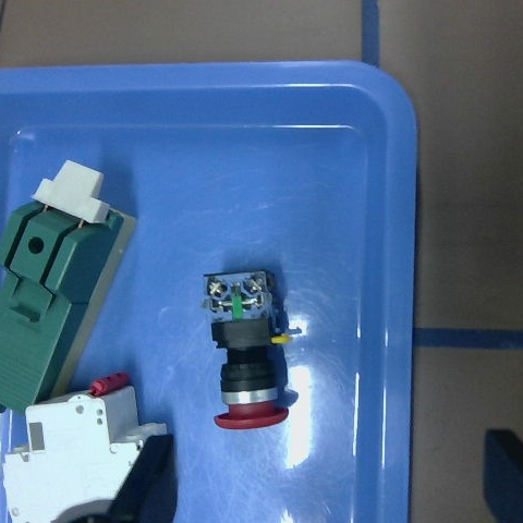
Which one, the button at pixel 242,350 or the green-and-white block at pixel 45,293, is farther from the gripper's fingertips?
green-and-white block
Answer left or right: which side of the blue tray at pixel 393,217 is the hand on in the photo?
left
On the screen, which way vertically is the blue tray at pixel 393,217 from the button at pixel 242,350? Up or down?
up
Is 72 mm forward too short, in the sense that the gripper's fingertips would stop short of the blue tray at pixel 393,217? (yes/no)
Yes.
